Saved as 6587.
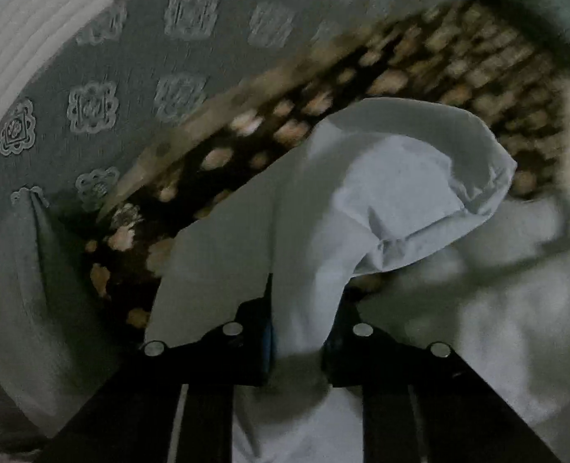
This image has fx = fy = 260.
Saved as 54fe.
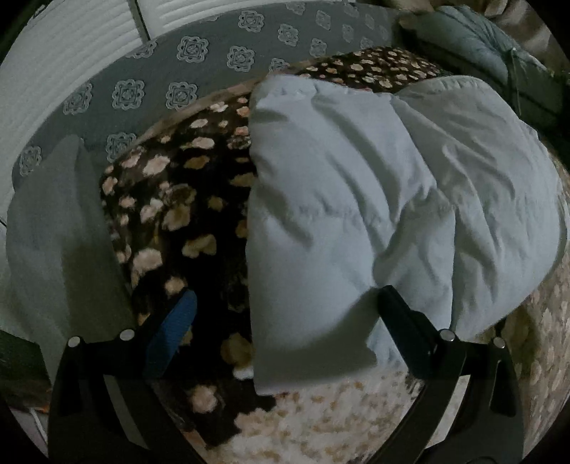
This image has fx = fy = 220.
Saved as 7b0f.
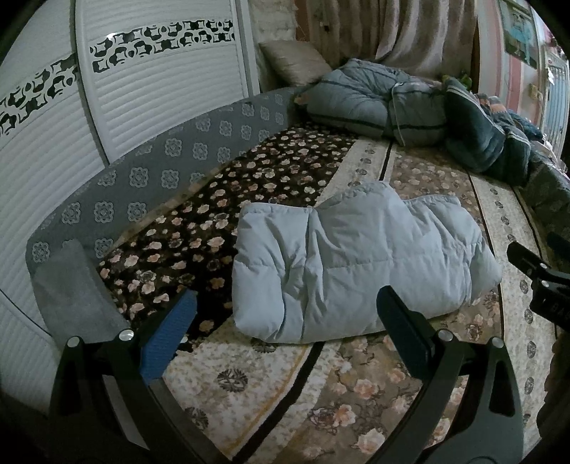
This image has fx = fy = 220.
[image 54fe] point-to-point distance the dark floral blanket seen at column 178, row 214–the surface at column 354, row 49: 86 cm.
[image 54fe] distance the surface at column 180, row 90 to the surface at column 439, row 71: 92 cm.
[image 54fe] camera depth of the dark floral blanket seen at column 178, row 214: 27 cm.
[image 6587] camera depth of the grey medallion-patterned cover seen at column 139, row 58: 26 cm.
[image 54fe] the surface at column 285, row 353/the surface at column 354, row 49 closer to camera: The surface at column 285, row 353.
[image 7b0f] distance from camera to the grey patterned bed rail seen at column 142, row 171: 68 cm.
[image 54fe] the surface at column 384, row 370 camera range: 9 cm.
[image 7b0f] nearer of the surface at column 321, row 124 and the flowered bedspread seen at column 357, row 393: The flowered bedspread seen at column 357, row 393.
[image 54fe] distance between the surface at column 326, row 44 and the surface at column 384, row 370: 86 cm.
